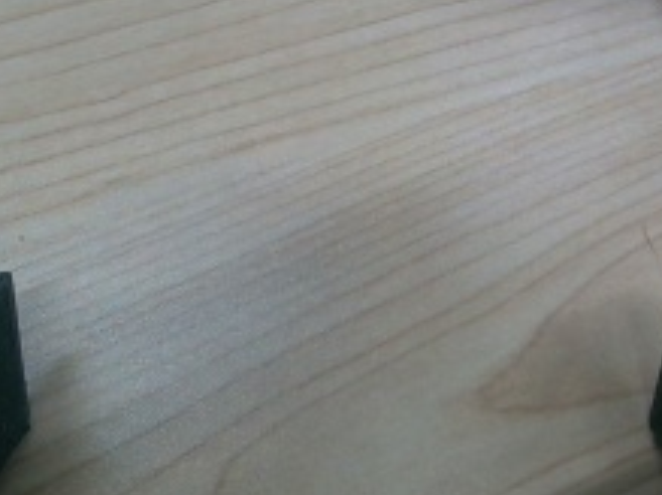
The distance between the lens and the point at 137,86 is 0.130 m.
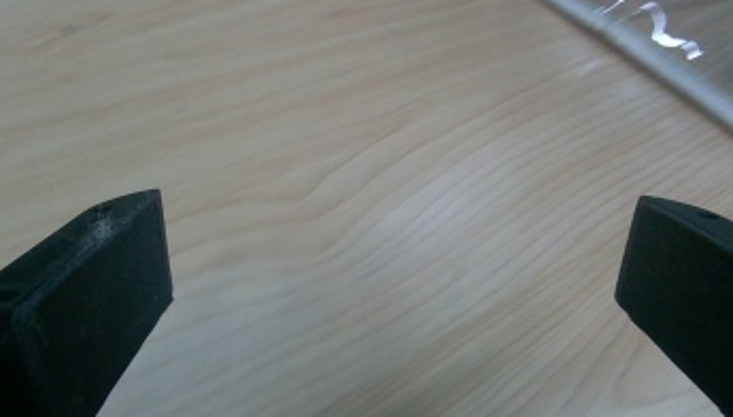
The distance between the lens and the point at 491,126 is 0.220 m.
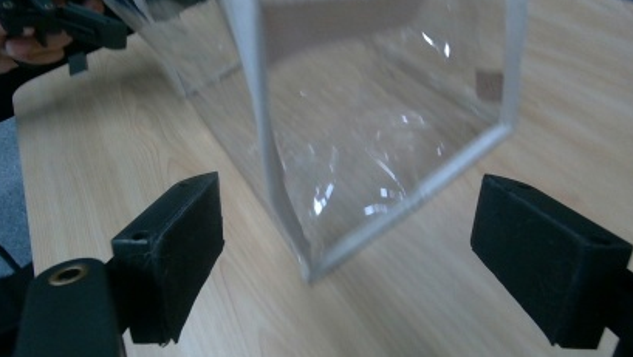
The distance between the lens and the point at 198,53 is 0.403 m.
